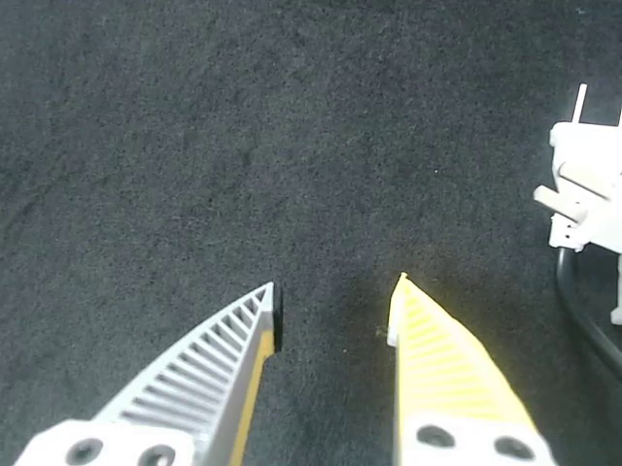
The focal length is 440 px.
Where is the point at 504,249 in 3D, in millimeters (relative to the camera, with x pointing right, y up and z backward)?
(68, -8, -148)

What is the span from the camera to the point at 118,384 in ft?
0.530

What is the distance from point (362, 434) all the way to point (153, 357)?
0.078 metres

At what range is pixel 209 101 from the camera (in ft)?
0.579

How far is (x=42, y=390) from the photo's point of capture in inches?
6.53

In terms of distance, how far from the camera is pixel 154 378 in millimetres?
89

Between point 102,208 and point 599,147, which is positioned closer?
point 599,147

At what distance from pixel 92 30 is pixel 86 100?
33 mm

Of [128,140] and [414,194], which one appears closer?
[414,194]

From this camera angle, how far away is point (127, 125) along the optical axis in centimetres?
18.1

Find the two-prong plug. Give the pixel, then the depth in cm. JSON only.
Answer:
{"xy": [583, 185], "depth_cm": 13.6}

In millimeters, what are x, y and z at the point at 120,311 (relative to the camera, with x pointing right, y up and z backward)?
(-68, -32, -167)

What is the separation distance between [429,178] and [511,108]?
0.124ft

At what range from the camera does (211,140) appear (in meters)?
0.173

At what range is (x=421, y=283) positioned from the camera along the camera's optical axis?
150 millimetres

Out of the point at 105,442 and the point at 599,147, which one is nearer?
the point at 105,442

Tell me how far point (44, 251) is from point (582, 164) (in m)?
0.196

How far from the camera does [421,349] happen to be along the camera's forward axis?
10.2cm
